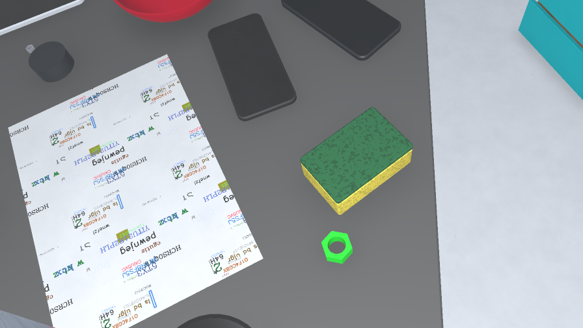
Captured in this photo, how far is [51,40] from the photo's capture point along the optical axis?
672 millimetres

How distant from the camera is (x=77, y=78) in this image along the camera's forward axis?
63.4 centimetres

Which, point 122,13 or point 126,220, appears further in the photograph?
point 122,13

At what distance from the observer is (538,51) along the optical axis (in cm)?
153.6

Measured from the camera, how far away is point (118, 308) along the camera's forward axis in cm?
48.9

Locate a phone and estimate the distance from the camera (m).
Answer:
[251, 67], 0.593 m

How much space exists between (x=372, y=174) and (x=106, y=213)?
28.3 cm

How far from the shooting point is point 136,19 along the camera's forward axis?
2.191ft

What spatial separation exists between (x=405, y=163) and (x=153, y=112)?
29.5cm

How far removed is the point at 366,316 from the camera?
45.4 centimetres

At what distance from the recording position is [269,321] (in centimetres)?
46.3

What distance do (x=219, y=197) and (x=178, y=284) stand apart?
96 millimetres

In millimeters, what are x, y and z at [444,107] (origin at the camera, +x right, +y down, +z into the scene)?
(458, -170, 1514)

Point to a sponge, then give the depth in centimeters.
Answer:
(356, 159), 48.8 centimeters

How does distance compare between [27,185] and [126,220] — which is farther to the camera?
[27,185]

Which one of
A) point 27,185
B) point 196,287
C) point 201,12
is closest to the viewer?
point 196,287

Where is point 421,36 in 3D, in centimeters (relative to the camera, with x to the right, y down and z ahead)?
(15.1, -14.8, 59.0)

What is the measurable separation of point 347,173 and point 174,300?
20.6 cm

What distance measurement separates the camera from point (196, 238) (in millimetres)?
511

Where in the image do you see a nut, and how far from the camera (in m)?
(332, 239), 0.482 m
